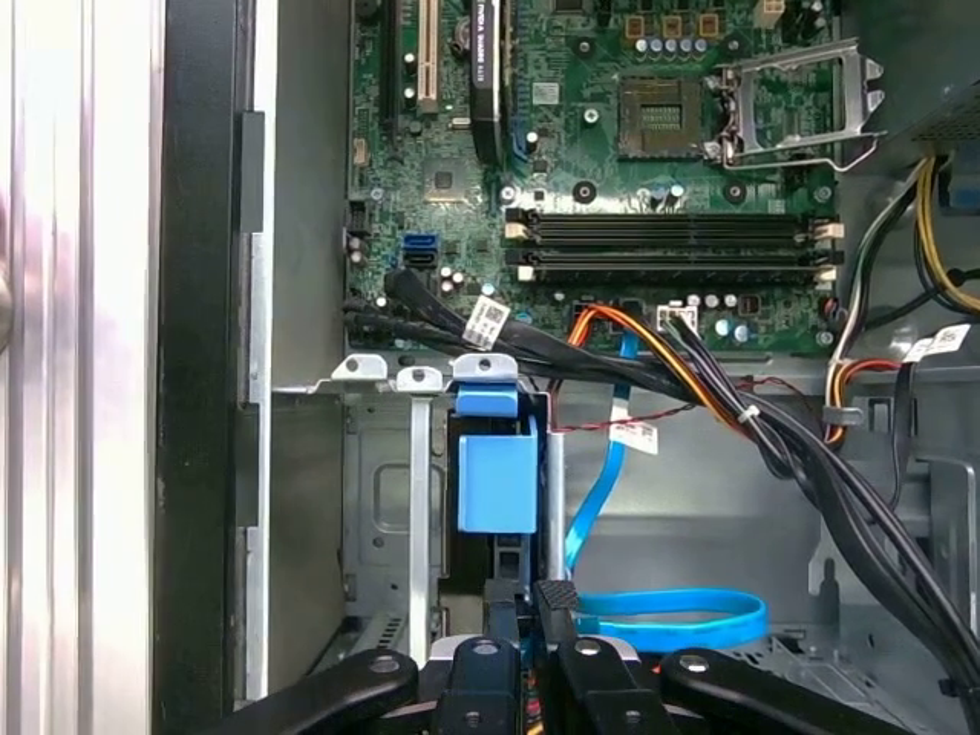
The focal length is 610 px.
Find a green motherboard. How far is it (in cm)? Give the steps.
Location: (614, 107)
Endpoints: (349, 171), (833, 178)
Size in the image = √((833 - 349)² + (178 - 171)²) = 484 px
Actual size ≈ 24.2 cm
Depth = focal length × actual size / size in the image = 610 × 24.2 / 484 = 30.5 cm
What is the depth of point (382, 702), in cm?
9.9
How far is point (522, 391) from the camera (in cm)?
16.5
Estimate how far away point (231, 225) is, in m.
0.15
